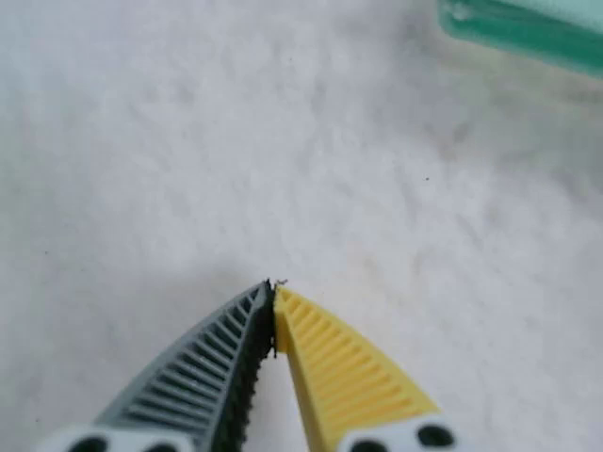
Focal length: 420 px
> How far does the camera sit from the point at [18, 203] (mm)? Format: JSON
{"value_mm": 163}
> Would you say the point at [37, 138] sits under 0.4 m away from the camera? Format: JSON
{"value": true}
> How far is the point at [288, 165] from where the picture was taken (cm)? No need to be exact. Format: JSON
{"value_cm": 15}
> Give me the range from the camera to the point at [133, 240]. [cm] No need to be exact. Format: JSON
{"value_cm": 16}
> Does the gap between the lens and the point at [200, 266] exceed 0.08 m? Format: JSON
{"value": true}
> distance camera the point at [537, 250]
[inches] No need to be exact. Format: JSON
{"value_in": 6}
